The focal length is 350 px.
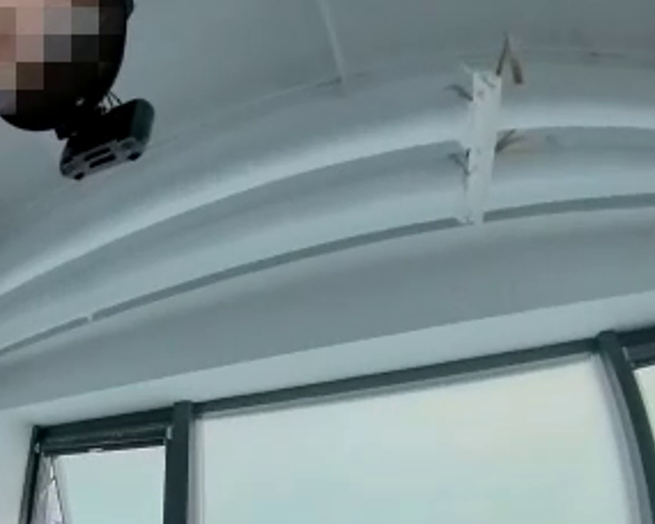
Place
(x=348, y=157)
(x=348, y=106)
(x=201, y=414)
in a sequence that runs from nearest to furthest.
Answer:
(x=348, y=157), (x=201, y=414), (x=348, y=106)

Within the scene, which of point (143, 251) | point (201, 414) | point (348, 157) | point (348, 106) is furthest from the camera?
point (348, 106)

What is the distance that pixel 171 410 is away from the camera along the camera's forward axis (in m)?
1.187

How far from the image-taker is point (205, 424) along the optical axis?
120.1 centimetres

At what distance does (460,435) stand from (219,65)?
186.3 cm

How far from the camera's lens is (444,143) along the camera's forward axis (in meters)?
0.969

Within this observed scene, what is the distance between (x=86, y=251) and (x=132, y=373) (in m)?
0.477

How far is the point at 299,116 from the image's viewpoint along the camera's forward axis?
166.9 cm

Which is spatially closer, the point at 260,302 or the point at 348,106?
the point at 260,302

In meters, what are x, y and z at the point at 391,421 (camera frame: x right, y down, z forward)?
(0.250, 0.527, 1.174)

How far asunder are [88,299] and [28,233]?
1207 millimetres

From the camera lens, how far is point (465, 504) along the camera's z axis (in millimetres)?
985

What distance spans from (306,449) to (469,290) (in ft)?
2.409

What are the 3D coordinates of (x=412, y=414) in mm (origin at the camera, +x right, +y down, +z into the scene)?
(320, 500, 1185)

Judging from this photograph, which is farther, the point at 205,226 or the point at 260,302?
the point at 260,302

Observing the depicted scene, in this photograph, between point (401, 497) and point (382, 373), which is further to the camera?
point (382, 373)

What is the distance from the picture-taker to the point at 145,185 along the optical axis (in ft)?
2.596

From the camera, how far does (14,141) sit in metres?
1.555

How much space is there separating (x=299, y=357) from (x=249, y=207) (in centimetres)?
45.5

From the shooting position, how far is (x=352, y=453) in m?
1.108

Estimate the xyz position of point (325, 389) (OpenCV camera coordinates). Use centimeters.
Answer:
(0.9, 44.1, 121.4)

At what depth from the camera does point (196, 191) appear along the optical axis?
78.6cm

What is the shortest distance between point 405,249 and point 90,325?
1.123m
